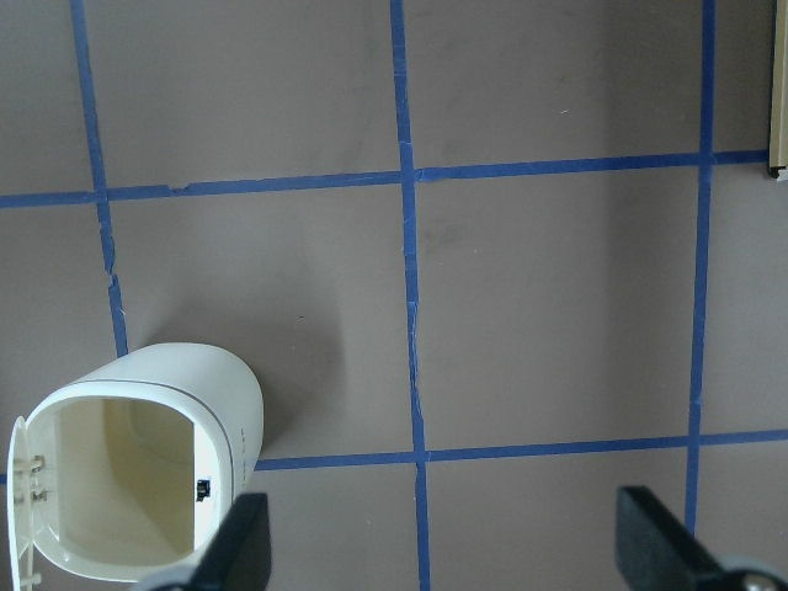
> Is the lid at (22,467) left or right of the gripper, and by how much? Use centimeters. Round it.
left: 24
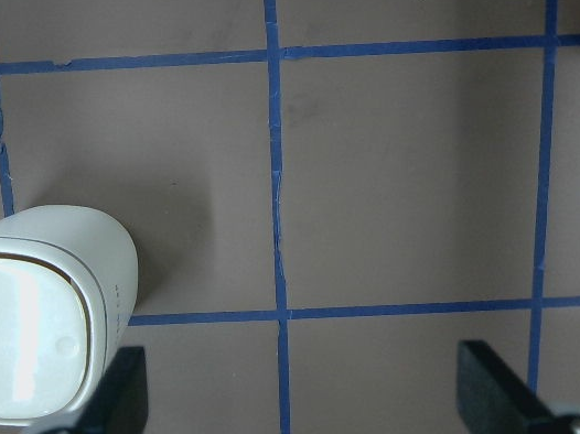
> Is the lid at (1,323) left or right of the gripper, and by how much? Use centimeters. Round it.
left: 18
